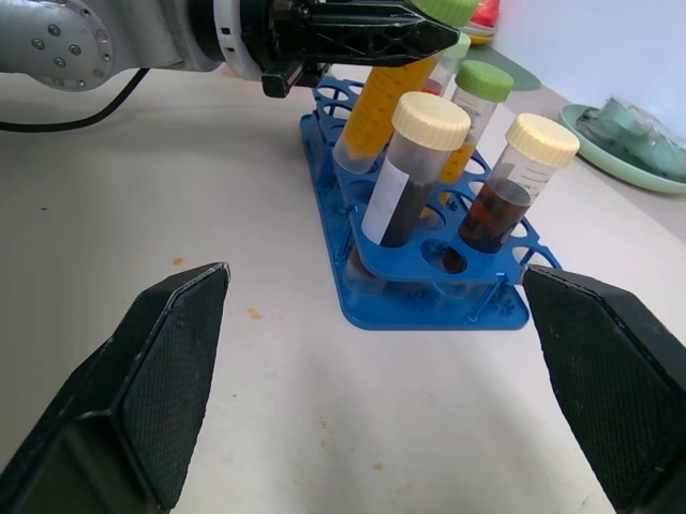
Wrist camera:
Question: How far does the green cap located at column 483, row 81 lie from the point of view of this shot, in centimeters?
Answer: 25.2 cm from the camera.

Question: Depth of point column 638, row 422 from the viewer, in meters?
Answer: 0.064 m from the camera.

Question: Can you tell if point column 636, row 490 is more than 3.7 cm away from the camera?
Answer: Yes.

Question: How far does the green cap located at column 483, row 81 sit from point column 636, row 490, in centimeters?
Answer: About 23.8 cm, straight-line.

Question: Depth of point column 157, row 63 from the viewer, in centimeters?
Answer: That's 24.7 cm.

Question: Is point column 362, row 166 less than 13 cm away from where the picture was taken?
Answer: No.

